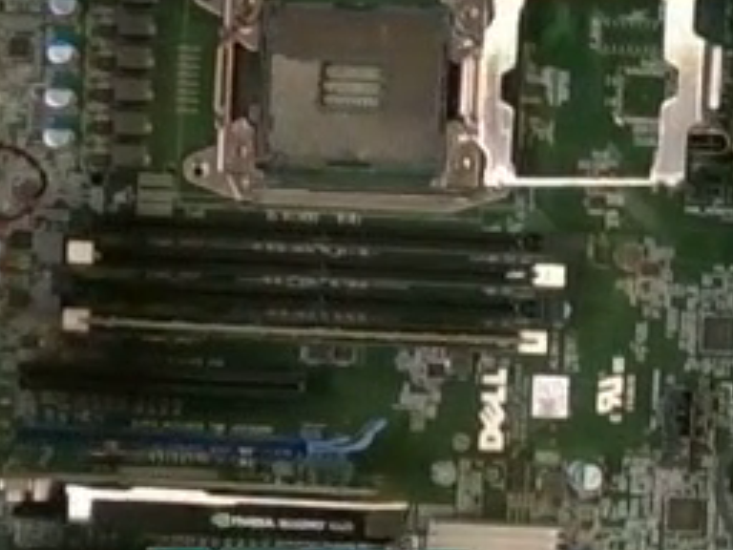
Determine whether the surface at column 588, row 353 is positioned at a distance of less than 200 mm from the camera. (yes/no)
no
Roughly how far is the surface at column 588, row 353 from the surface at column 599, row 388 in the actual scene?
approx. 12 mm
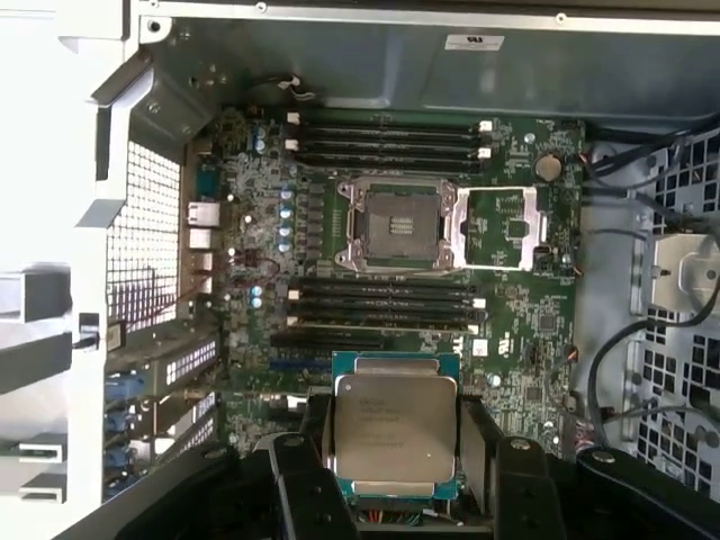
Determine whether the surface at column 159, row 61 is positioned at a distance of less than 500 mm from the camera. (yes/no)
yes
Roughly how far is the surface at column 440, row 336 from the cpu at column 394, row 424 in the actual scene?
approx. 211 mm
